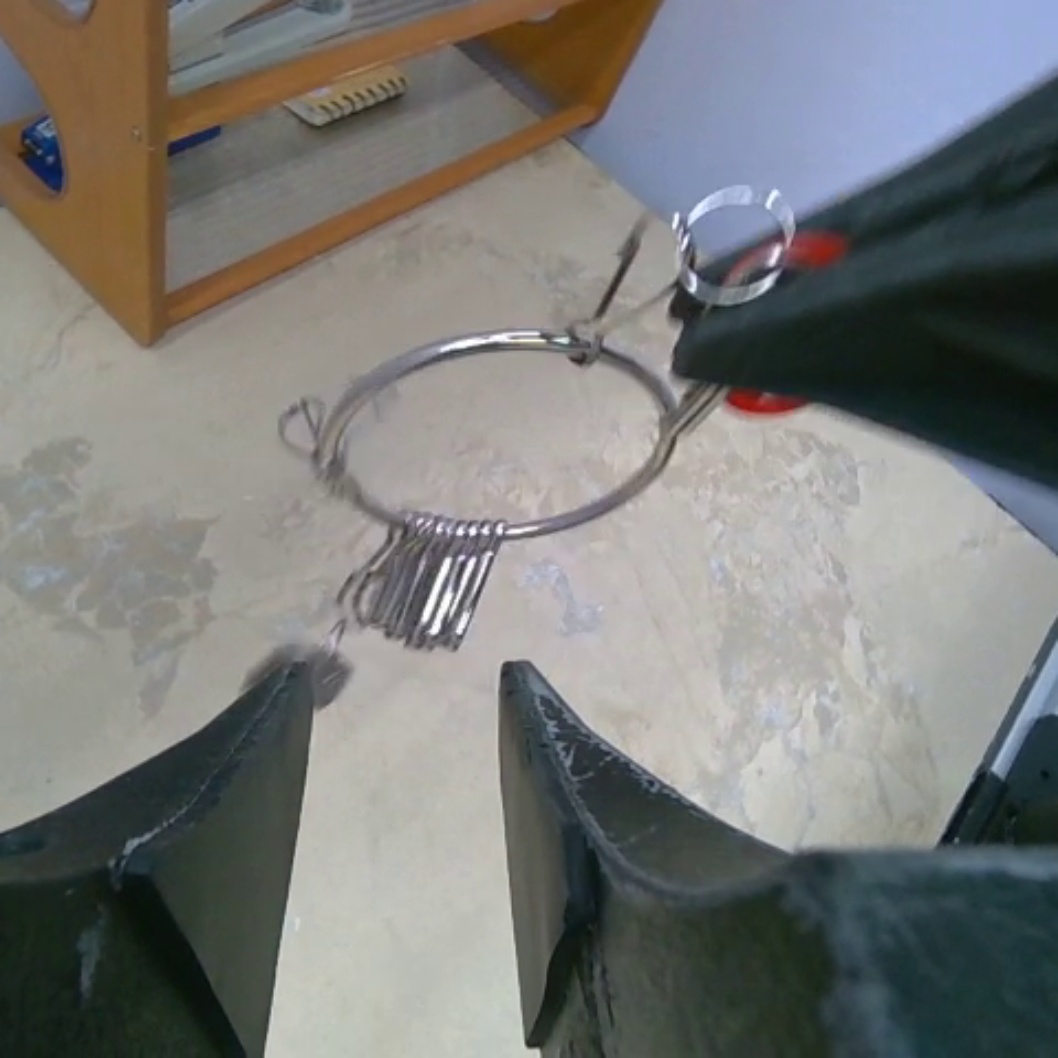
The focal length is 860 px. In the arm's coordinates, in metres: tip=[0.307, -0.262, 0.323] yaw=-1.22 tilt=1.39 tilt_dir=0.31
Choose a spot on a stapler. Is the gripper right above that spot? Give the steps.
Stapler: at (223, 38)
Spot straight below the gripper: (280, 922)
Error right in the picture ≈ -0.081 m
Error up in the picture ≈ 0.392 m
Picture right, in the arm's axes = (cos(yaw), sin(yaw)) = (cos(-1.22), sin(-1.22)) = (0.344, -0.939)
Picture up, in the arm's axes = (-sin(yaw), cos(yaw)) = (0.939, 0.344)
Move = error right * picture right + error up * picture up = -0.081 * (0.344, -0.939) + 0.392 * (0.939, 0.344) = (0.340, 0.211) m
Target = tip + move = (0.307, -0.262) + (0.340, 0.211) = (0.647, -0.051) m
Distance to move = sqrt(0.340^2 + 0.211^2) = 0.400 m
Lined up (within 0.02 m)? 0.400 >= 0.02, so no
